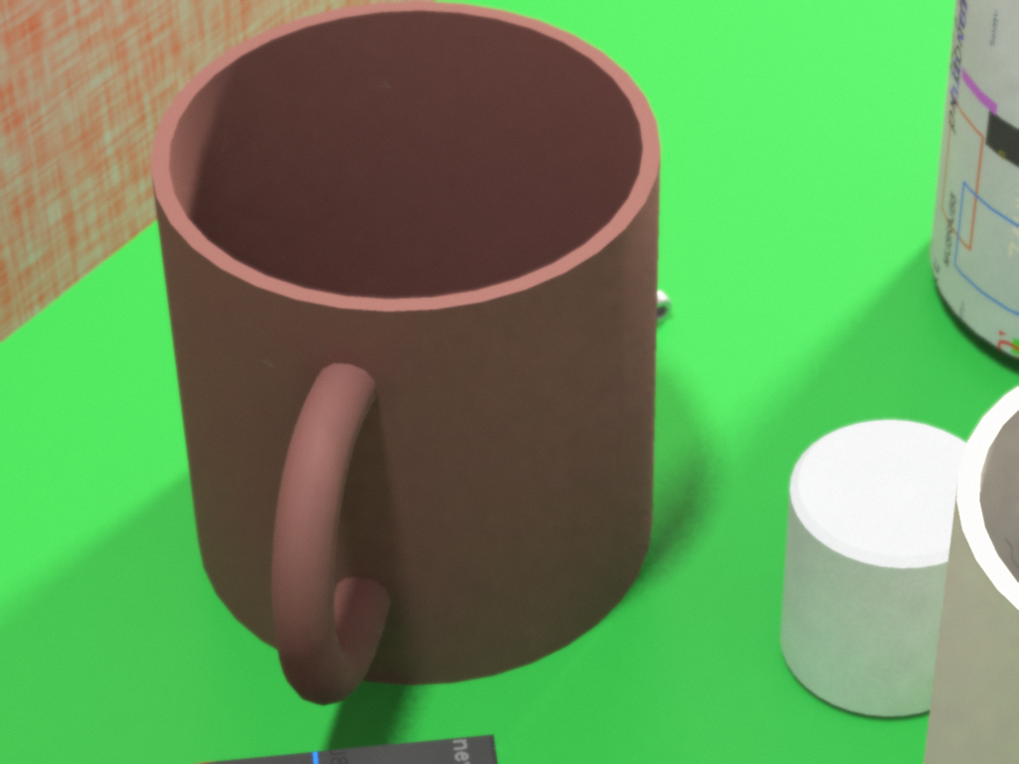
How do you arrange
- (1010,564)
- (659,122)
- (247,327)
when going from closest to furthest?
(1010,564)
(247,327)
(659,122)

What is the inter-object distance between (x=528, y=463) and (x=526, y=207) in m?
0.073

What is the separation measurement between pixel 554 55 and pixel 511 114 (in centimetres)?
1.9

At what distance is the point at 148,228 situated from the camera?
2.009 ft

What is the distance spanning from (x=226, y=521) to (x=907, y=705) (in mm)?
123

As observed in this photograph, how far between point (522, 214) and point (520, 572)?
76mm

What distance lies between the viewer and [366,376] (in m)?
0.465

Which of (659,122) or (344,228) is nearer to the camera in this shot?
(344,228)

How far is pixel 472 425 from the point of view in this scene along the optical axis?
0.474m

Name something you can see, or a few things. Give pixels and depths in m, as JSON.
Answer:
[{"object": "mug", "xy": [419, 391], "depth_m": 0.468}]

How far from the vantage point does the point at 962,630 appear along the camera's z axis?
15.72 inches

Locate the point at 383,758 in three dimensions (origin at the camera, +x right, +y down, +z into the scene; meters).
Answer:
(-0.020, 0.061, 0.465)

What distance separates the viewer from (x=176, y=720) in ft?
1.671

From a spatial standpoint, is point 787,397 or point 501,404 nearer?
point 501,404

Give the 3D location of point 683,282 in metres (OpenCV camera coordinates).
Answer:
(0.036, -0.021, 0.596)

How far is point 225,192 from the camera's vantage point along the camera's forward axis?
0.521 m

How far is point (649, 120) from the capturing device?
0.492m

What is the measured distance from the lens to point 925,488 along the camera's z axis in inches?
19.39
